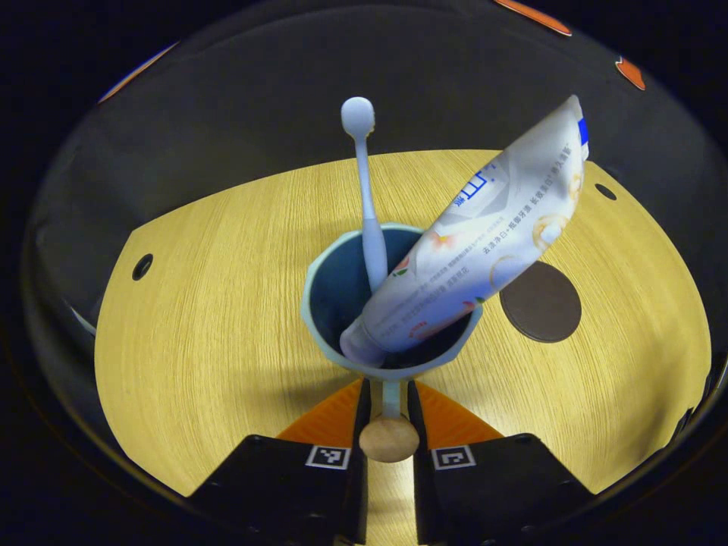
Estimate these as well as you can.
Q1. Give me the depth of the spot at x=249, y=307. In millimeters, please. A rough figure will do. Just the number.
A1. 253

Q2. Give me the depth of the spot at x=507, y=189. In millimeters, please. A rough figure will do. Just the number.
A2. 67

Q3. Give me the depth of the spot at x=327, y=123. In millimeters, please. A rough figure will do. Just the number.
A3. 312

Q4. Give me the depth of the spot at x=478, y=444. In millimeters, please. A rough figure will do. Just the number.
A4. 60

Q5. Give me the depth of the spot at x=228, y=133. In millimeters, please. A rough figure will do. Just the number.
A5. 283

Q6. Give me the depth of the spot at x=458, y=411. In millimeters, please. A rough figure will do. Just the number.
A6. 95

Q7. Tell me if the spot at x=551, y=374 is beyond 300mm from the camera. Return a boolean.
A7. false

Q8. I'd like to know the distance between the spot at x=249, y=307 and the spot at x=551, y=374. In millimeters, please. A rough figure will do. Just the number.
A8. 326

